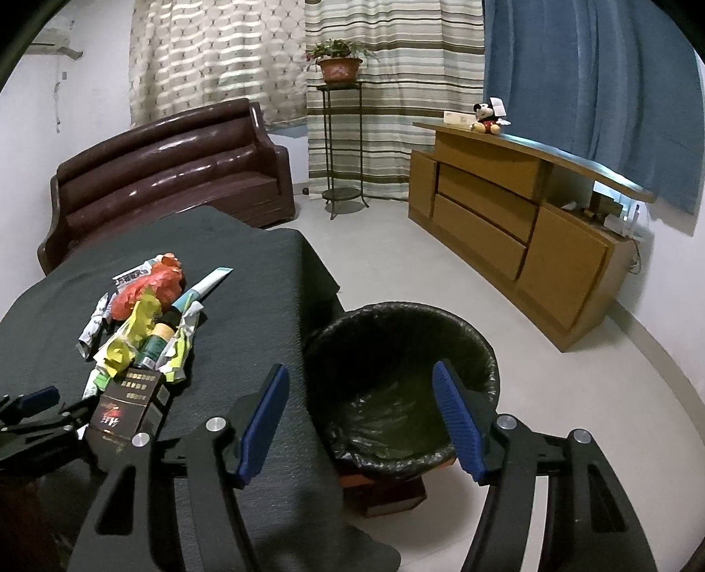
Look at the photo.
Which object, pixel column 205, row 427 or the bin seen at column 471, row 332, has more distance to the camera? The bin seen at column 471, row 332.
Tell me how far into the scene pixel column 476, row 162 sits, measured from the camera. No need to be exact. Say it as you would aloud. One hundred two centimetres.
The bin seen at column 471, row 332 and pixel column 476, row 162: distance? No need to be exact. Say it as you would aloud. Ninety-nine centimetres.
please estimate depth for pixel column 575, row 295
No need to be exact. Say it as you would aloud. Seventy-two centimetres.
Check the photo: how much farther is pixel column 483, row 80 than pixel column 385, row 514? No need to be exact. Say it as you would aloud. Seventy-six centimetres.
Which sits further from the lens, pixel column 336, row 160 or pixel column 436, row 155? Pixel column 336, row 160.
